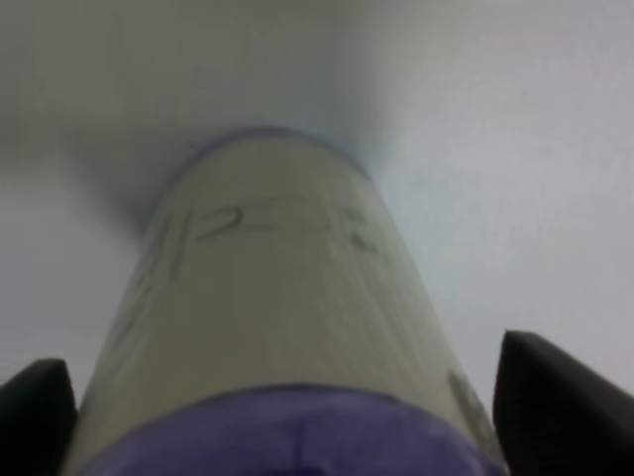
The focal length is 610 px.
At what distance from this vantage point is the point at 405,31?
15.1cm

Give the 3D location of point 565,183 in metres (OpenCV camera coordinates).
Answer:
(0.069, -0.019, 0.173)

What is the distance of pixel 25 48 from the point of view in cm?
14.7

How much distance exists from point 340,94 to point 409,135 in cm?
2.2

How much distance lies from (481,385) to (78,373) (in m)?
0.132

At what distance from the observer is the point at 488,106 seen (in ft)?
0.529

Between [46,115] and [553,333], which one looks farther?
[553,333]

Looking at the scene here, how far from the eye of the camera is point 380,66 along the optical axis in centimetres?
15.4

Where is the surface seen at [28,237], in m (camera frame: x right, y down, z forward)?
(-0.082, -0.004, 0.170)

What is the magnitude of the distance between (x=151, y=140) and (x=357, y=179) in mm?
55

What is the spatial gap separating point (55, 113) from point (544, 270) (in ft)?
0.474

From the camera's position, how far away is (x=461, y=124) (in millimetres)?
163

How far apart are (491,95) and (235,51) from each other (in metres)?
0.067

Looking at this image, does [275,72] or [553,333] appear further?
[553,333]

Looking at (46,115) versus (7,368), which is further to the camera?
(7,368)

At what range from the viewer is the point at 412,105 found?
160 millimetres

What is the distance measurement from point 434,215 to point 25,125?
11.2cm

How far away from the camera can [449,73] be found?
157 millimetres

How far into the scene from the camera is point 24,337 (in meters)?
0.186

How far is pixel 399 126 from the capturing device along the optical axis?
0.162m

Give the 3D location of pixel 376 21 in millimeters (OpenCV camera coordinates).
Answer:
(13, -56, 149)
